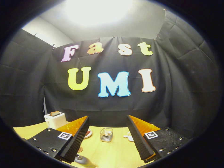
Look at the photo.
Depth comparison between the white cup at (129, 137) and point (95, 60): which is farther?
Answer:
Point (95, 60)
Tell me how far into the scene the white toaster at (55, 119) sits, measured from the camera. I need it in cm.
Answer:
44.8 cm
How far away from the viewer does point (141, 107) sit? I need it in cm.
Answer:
71.5 cm
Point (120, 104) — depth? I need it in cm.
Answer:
75.3 cm
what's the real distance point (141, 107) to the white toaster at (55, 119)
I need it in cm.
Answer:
83.3 cm
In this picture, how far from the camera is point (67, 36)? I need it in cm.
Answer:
185.5 cm
